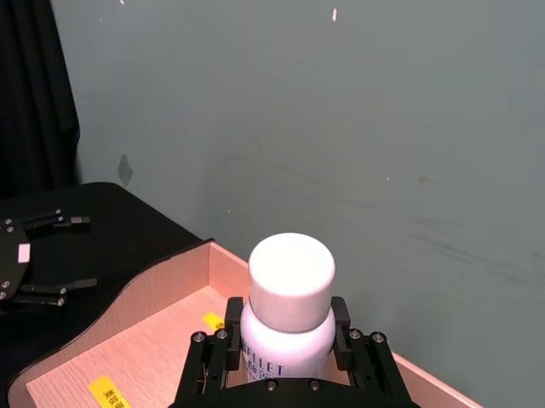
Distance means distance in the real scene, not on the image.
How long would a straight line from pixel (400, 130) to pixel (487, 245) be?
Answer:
approximately 13.4 cm
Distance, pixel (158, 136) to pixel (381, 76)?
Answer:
approximately 43.0 cm
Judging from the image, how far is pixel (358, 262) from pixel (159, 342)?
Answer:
approximately 23.8 cm
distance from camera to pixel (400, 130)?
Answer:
approximately 32.9 cm
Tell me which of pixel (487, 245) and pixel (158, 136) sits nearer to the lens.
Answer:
pixel (487, 245)
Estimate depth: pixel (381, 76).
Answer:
approximately 32.8 cm
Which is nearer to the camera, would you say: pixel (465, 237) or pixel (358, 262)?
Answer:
pixel (465, 237)
